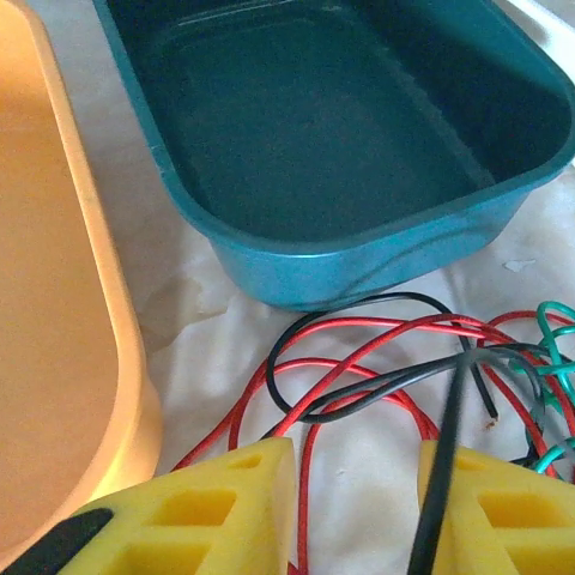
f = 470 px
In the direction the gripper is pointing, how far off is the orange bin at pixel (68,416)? 68 millimetres forward.
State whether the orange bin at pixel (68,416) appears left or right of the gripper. Left, no doubt.
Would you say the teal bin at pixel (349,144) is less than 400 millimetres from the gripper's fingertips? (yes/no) Yes.
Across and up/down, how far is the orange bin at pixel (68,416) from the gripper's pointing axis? The gripper should go 108 millimetres left and 48 millimetres down.
